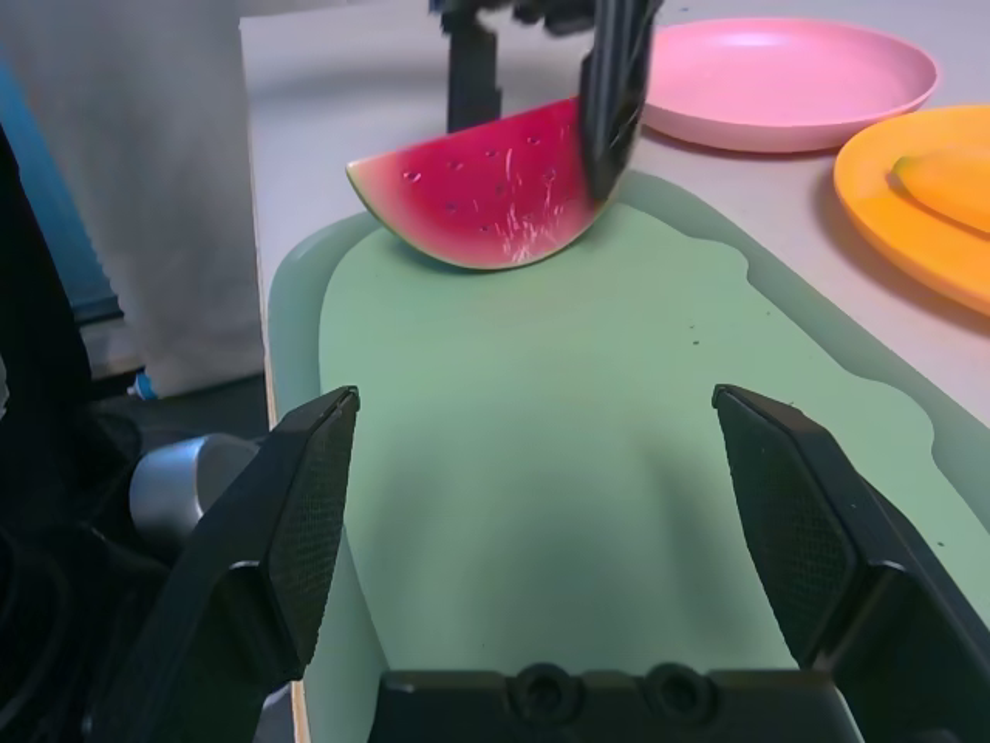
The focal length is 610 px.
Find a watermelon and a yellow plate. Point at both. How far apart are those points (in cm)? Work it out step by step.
Watermelon: at (489, 194), depth ≈ 26.6 cm
Yellow plate: at (947, 256), depth ≈ 25.2 cm
Difference in the image plane ≈ 19.4 cm
Depth difference = 26.6 - 25.2 = 1.4 cm
Total distance = sqrt(difference in the image plane^2 + depth difference^2) = sqrt(19.4^2 + 1.4^2) = 19.5 cm
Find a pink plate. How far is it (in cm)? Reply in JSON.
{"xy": [737, 84], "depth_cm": 40.2}
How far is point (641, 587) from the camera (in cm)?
16.7
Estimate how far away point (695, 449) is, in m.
0.199
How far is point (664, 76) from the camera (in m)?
0.420
